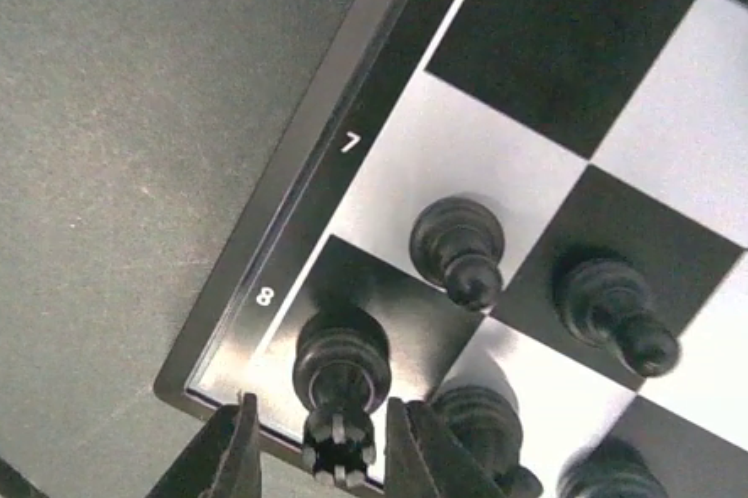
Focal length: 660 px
Input: Quick one: lateral offset from the jaws to the board located at column 607, row 64?
Output: Right 0.045 m
Input: Q: in the gripper frame, how should the end effector translate to align with the small black pawn located at column 456, row 238?
Output: Right 0.021 m and up 0.022 m
Input: tell me up or down in the wrist image to point at the board located at column 607, row 64
Output: Up
Input: How far into the scene is the board located at column 607, row 64, counting from the camera?
Output: Approximately 0.105 m
